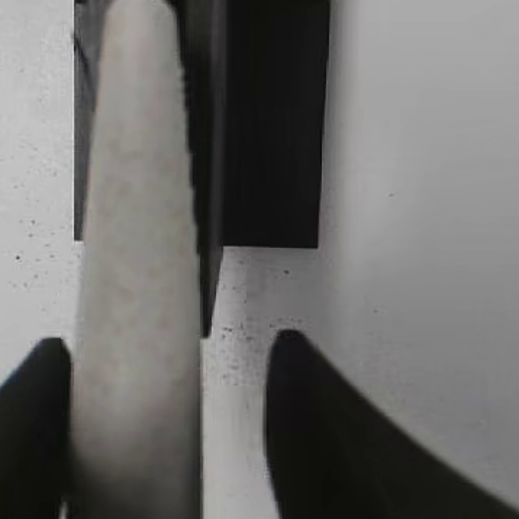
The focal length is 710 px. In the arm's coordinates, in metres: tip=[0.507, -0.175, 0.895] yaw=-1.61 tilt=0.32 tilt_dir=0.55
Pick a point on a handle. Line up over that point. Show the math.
Handle: at (136, 286)
Where the gripper would land: (172, 391)
Offset right in the image ≈ 0.000 m
Offset up in the image ≈ 0.025 m
Image right, in the arm's axes = (cos(yaw), sin(yaw)) = (cos(-1.61), sin(-1.61)) = (-0.039, -0.999)
Image up, in the arm's axes = (-sin(yaw), cos(yaw)) = (0.999, -0.039)
Move = offset right × image right + offset up × image up = 0.000 × (-0.039, -0.999) + 0.025 × (0.999, -0.039) = (0.025, -0.001) m
Goal = tip + move = (0.507, -0.175) + (0.025, -0.001) = (0.532, -0.176) m
Distance to move = √(0.025² + (-0.001)²) = 0.025 m
Lined up already (within 0.02 m)? 0.025 ≥ 0.02, so no
